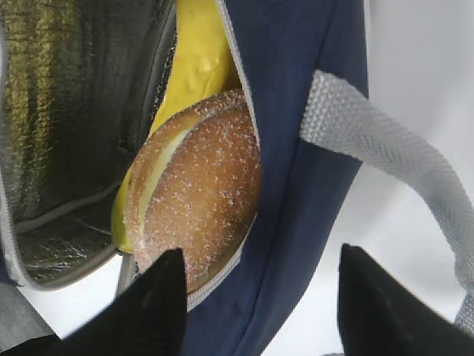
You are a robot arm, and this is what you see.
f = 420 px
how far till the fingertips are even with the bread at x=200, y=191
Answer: Close to 5.2 cm.
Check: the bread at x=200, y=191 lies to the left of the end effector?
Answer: Yes.
